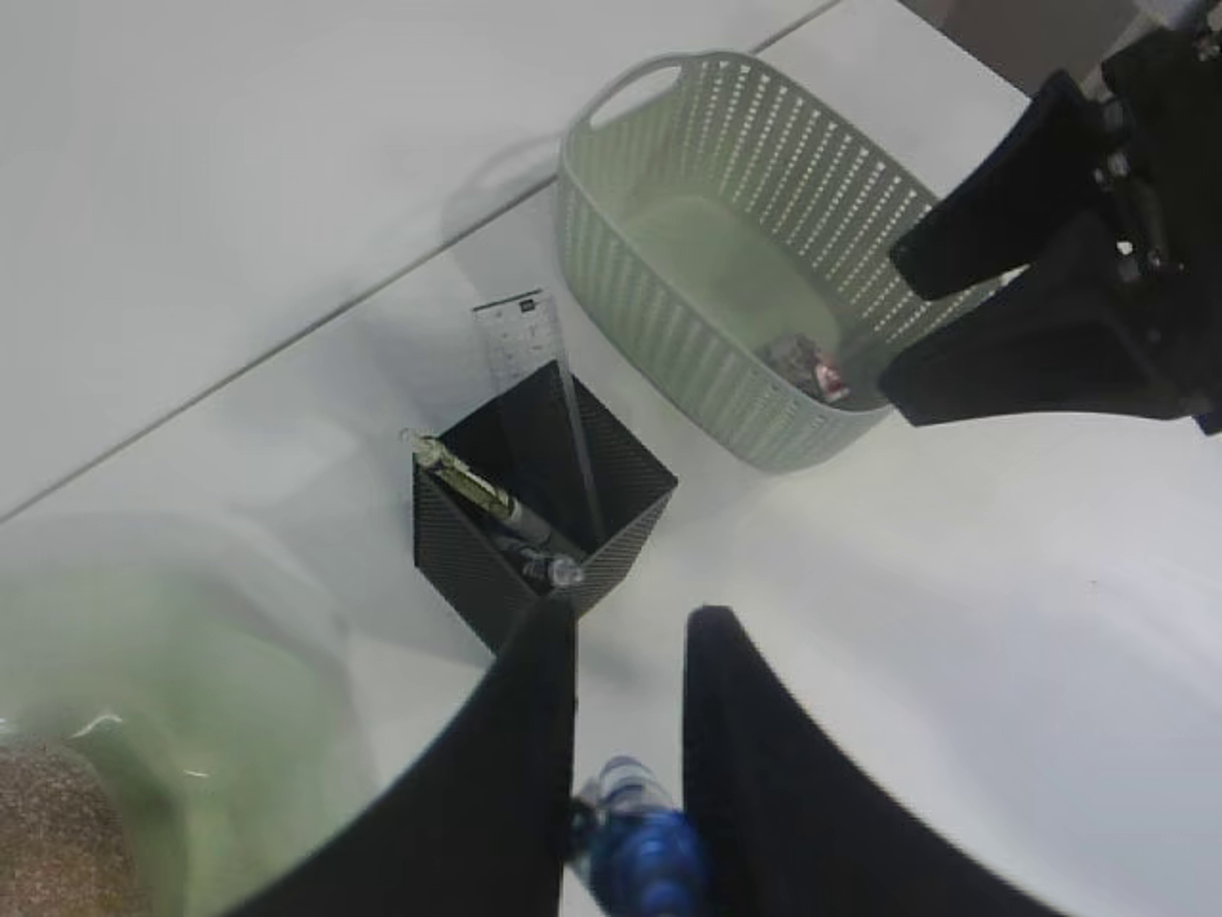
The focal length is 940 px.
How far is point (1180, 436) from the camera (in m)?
0.56
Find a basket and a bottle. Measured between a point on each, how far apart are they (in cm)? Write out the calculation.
Basket: pixel (732, 214), depth ≈ 57.7 cm
Bottle: pixel (638, 858), depth ≈ 9.1 cm
Difference in the image plane ≈ 18.6 cm
Depth difference = 57.7 - 9.1 = 48.6 cm
Distance = sqrt(difference in the image plane^2 + depth difference^2) = sqrt(18.6^2 + 48.6^2) = 52.0 cm
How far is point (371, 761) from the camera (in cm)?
39.0
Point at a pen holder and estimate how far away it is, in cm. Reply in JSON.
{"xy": [527, 459], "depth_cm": 41.1}
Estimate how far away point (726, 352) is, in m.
0.42
